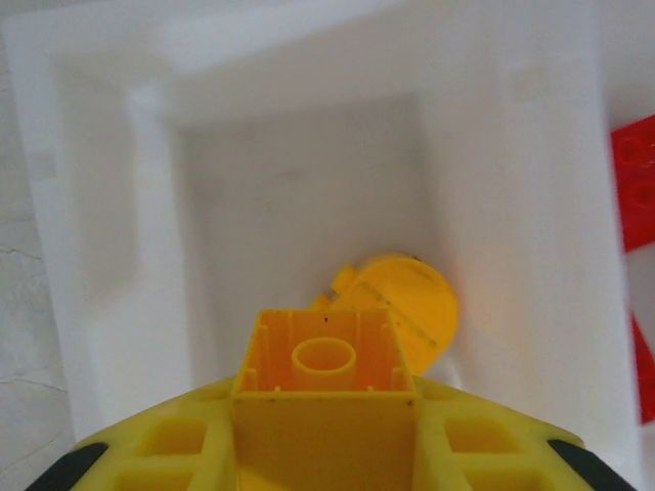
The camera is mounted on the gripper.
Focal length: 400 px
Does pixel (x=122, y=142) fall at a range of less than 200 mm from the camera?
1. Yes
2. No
1.
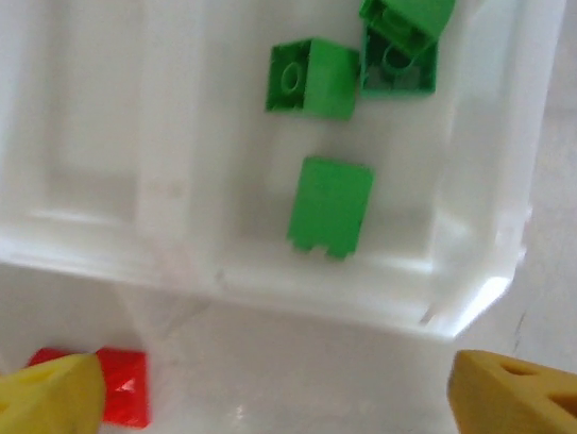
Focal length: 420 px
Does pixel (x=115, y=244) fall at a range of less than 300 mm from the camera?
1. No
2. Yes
2.
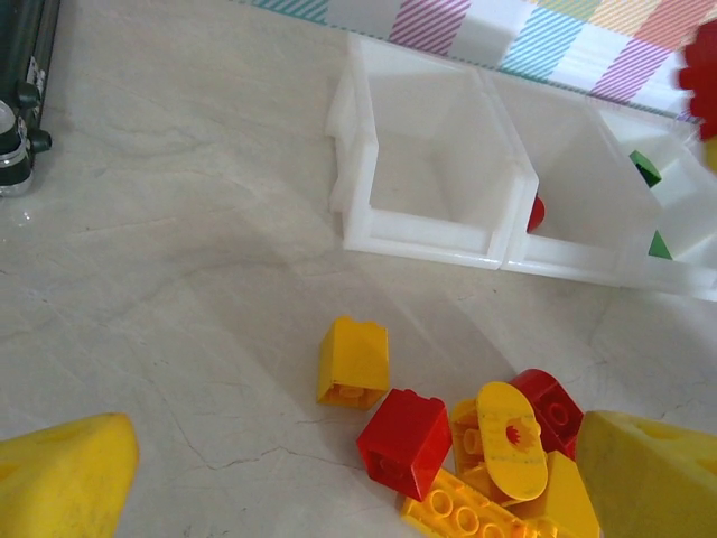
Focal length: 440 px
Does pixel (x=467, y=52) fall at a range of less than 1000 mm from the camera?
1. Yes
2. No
1.
